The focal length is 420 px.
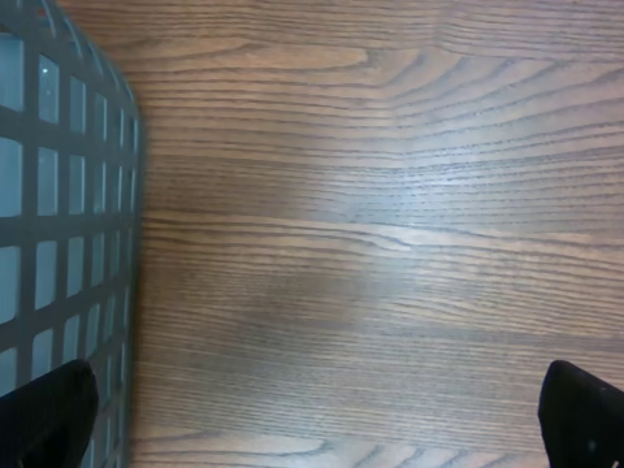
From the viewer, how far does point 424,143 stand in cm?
30.1

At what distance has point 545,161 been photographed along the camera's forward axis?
0.299 m

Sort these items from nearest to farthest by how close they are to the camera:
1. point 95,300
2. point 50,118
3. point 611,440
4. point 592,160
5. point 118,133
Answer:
point 611,440 < point 50,118 < point 95,300 < point 118,133 < point 592,160

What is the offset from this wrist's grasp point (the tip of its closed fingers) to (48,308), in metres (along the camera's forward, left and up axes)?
(0.077, 0.107, 0.003)

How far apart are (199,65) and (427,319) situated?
0.811ft

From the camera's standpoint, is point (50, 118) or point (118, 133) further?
point (118, 133)

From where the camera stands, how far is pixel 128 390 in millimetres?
308

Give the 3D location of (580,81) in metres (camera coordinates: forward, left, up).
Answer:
(0.295, -0.189, 0.107)

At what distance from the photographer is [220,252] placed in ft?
1.020

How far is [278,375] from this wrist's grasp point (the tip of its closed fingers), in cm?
23.2

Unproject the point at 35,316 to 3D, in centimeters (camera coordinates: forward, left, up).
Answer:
(16.4, 10.8, -3.2)

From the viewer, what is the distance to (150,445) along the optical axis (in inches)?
12.65

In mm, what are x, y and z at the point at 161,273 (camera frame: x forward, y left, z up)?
(314, 112, -30)

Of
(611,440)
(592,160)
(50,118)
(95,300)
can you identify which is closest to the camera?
(611,440)

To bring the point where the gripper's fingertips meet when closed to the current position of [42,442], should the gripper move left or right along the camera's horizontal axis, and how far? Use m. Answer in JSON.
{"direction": "left", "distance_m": 0.049}

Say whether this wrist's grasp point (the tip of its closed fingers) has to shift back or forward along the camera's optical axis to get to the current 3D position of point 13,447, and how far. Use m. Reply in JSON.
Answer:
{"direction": "back", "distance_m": 0.026}

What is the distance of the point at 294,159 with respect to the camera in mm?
305

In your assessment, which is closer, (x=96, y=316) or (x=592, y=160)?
(x=96, y=316)

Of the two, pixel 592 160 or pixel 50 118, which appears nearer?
pixel 50 118

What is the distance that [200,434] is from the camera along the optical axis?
31.9 cm

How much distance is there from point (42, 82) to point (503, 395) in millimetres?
337

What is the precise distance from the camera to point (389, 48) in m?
0.299

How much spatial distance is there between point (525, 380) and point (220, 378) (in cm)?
22.6

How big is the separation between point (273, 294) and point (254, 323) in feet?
0.086

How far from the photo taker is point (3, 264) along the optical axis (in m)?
0.143

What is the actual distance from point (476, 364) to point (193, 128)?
0.270 metres

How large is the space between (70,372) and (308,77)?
26.2cm
